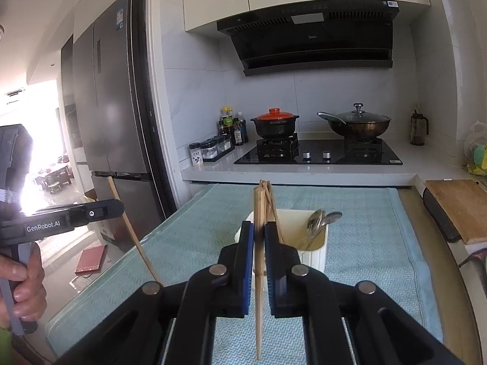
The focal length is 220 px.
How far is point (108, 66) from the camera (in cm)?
90.2
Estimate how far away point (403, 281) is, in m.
0.325
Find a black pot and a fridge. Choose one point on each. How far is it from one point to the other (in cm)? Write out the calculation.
Black pot: at (281, 128), depth ≈ 103.4 cm
Fridge: at (116, 147), depth ≈ 107.3 cm
Gap in the image plane ≈ 94.1 cm
Depth gap = 107.3 − 103.4 = 3.9 cm
Straight-line distance = √(gap in the image plane² + depth gap²) = √(94.1² + 3.9²) = 94.2 cm
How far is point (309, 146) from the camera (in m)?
1.130
